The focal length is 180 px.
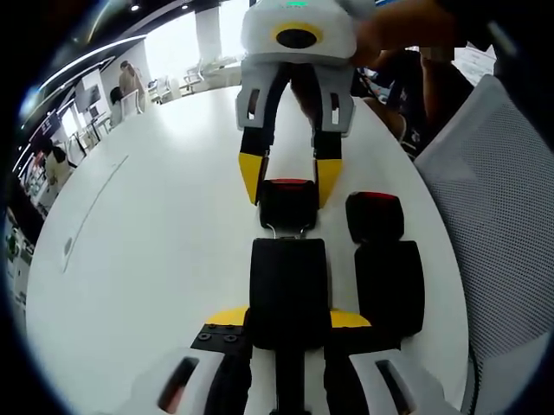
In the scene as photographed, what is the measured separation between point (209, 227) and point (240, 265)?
50mm

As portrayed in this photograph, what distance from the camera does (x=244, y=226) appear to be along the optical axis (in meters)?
0.163

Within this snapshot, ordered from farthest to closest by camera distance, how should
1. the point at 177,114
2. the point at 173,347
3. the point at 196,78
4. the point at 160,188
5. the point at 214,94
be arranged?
1. the point at 196,78
2. the point at 214,94
3. the point at 177,114
4. the point at 160,188
5. the point at 173,347

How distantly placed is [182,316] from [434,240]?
25.2cm

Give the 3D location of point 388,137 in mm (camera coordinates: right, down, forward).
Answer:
(184, -150, 270)

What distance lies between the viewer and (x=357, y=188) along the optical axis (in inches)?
7.56

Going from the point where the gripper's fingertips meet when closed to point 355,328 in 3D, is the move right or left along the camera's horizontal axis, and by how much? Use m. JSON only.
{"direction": "right", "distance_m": 0.032}

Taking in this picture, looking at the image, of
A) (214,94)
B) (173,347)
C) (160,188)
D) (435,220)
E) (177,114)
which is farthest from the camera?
(214,94)

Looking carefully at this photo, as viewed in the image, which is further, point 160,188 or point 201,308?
point 160,188

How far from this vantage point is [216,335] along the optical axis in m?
0.072

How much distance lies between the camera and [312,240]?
0.124 m

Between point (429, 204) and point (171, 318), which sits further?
point (429, 204)

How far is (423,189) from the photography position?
195 millimetres

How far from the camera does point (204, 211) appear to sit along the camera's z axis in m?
0.174

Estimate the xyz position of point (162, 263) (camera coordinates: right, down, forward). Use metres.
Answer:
(-0.116, 0.040, 0.140)

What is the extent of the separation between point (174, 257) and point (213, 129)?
9.63 inches

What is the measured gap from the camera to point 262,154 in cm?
14.2

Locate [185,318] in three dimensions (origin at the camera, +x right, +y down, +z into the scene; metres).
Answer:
(-0.079, 0.077, 0.113)

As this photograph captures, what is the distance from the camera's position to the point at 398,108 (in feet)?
1.966

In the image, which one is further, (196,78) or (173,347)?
(196,78)

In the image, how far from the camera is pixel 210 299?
0.408ft

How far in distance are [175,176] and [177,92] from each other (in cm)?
342.9

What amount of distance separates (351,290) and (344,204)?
0.086 m

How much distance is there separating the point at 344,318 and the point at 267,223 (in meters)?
0.096

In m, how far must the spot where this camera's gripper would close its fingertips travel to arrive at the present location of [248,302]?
0.033

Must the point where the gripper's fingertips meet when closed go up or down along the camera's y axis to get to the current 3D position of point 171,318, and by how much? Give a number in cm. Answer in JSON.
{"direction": "down", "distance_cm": 2.1}

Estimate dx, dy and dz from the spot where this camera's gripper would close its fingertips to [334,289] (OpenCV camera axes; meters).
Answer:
(0.033, -0.006, 0.014)
